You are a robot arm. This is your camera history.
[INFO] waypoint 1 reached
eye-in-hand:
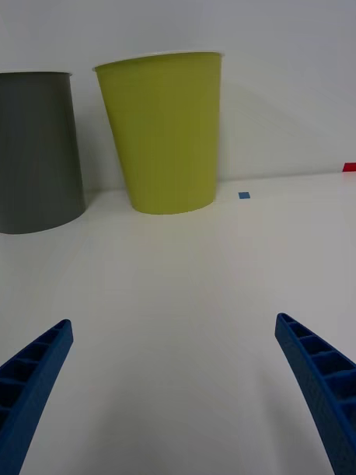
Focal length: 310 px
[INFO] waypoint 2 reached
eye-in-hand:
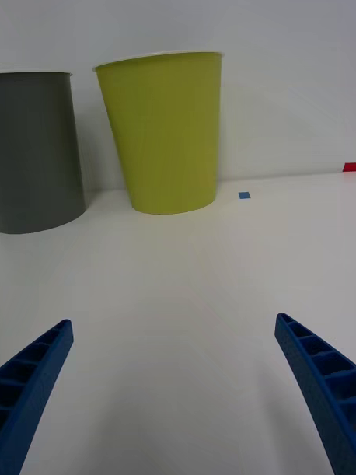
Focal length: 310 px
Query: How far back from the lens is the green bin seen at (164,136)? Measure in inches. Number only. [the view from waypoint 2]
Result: 17.5
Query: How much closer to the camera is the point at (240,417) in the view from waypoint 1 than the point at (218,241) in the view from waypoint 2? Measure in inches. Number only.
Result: 8.5
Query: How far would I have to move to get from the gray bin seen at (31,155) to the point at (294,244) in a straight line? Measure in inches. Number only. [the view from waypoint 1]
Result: 15.2
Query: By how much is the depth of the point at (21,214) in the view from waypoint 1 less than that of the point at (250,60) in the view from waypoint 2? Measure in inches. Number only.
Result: 2.9
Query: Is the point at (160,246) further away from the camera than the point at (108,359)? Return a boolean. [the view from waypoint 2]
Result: true
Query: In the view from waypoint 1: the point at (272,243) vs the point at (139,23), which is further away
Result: point at (139,23)
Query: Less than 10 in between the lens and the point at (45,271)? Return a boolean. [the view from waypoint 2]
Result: false
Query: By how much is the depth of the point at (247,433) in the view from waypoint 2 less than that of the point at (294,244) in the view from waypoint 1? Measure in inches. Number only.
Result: 7.7
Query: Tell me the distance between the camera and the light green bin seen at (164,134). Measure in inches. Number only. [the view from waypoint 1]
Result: 17.5
